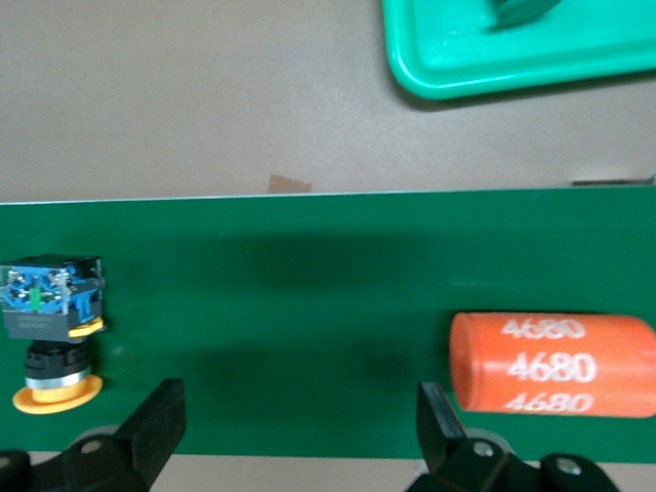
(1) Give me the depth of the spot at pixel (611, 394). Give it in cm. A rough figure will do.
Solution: 17
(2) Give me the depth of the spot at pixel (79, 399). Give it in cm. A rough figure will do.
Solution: 21
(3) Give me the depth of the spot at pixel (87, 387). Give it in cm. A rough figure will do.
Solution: 22
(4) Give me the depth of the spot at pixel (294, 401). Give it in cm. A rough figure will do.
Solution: 22
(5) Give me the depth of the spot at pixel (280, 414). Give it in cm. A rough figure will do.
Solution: 22
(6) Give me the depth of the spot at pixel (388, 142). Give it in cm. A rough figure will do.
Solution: 26
